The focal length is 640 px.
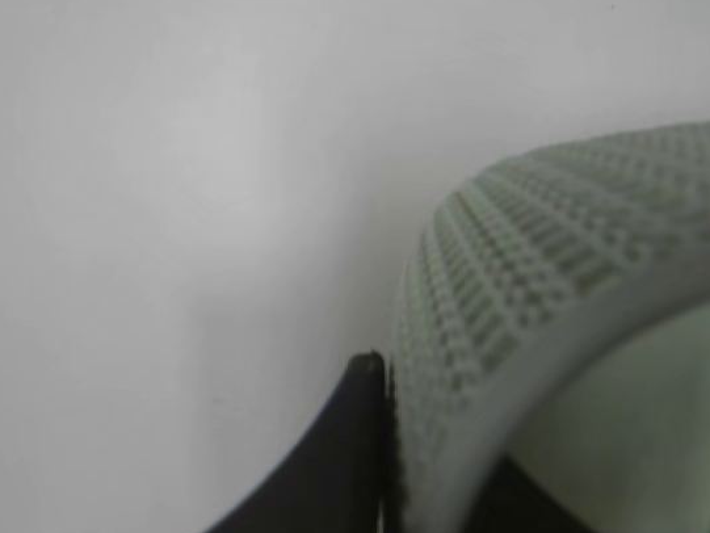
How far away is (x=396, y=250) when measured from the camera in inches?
9.34

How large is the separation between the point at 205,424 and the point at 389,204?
0.105 meters

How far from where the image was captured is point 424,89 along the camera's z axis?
0.227 m

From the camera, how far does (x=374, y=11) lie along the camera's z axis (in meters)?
0.220

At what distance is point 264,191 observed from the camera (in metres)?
0.229

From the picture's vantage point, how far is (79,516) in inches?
9.58

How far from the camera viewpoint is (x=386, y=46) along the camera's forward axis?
223mm

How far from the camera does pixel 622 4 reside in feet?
0.721

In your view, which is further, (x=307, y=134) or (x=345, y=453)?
(x=307, y=134)

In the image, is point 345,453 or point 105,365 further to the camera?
point 105,365

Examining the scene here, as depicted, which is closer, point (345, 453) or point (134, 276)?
point (345, 453)

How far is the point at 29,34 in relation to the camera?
212 millimetres

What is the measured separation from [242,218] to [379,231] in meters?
0.050

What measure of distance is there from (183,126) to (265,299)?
67mm

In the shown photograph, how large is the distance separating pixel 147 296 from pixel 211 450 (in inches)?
2.44

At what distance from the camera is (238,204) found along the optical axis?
0.750 ft

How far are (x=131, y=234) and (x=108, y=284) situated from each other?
0.019 meters

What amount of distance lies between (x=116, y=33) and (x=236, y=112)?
0.046 metres

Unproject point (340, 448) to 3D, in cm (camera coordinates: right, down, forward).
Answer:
(-0.2, 2.4, 8.6)

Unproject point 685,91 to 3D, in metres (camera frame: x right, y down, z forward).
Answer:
(0.118, -0.063, 0.226)

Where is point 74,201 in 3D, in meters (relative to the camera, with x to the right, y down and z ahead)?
(-0.095, -0.022, 0.223)
